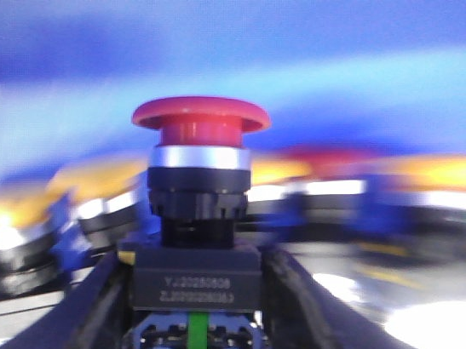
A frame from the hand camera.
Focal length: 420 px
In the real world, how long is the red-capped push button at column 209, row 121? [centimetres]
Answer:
Approx. 3.5 cm
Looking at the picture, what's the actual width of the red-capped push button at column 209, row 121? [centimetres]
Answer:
Approx. 1.1 cm
